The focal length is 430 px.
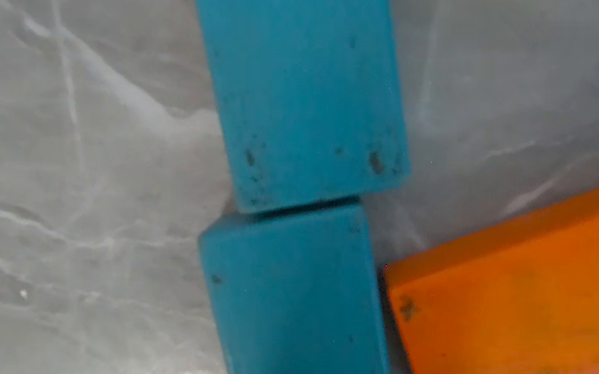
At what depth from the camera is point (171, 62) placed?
87 millimetres

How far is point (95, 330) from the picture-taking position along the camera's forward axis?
0.095 meters

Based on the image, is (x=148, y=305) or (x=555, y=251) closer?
(x=555, y=251)

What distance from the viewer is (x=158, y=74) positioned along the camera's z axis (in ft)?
0.286

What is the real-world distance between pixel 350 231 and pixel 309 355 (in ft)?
0.072

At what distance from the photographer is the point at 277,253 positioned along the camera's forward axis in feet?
0.238

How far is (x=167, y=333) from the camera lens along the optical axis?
0.094m

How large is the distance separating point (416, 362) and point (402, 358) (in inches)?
0.57

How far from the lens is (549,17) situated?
0.079 m

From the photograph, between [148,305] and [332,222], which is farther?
[148,305]

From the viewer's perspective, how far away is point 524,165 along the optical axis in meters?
0.082

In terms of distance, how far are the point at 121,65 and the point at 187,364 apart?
0.058 meters

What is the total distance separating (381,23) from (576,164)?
4.9cm

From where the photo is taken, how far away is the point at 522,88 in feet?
0.264

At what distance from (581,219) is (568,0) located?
0.038m

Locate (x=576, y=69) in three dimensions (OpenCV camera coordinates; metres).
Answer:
(0.053, -0.021, 0.079)

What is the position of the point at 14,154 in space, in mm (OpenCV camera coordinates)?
(-55, -5, 92)

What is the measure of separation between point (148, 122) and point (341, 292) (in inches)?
1.91

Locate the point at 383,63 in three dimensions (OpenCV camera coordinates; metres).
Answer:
(0.013, -0.017, 0.068)

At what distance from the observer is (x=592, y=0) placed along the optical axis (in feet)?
0.255
